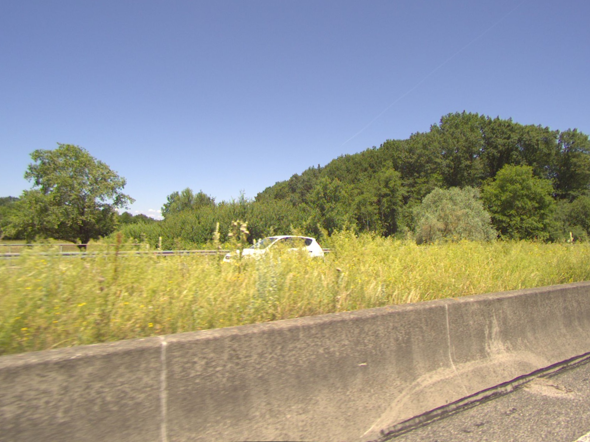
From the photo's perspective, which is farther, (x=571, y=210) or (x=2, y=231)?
(x=571, y=210)

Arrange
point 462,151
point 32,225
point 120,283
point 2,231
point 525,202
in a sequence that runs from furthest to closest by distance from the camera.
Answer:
point 462,151 → point 525,202 → point 32,225 → point 2,231 → point 120,283

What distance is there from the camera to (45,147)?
125 ft

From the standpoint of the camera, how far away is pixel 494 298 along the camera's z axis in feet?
12.5

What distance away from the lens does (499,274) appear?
4.85 m

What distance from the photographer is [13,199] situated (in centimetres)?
3516

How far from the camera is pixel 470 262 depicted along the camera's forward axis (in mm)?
5345

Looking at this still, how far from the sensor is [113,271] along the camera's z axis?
3164 mm

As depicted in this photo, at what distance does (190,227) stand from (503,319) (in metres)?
35.9

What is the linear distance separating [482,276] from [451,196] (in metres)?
56.9

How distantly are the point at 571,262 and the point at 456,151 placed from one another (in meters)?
75.3

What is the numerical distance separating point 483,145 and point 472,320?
8944cm

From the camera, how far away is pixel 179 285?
310 cm

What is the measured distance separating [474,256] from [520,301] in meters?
1.78

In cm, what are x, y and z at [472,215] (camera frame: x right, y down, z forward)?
(2316, -71, 4869)

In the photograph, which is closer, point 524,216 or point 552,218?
point 524,216

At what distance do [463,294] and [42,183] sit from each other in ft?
156

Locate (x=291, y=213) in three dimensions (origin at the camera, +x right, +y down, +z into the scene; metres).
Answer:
(-0.49, -0.91, 46.94)

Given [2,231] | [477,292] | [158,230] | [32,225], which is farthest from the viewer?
[32,225]

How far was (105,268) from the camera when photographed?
3.12 metres

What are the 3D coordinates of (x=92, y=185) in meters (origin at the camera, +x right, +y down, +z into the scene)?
(-22.32, -3.78, 38.78)

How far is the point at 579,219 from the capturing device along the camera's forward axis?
66044 millimetres

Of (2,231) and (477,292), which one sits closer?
(477,292)
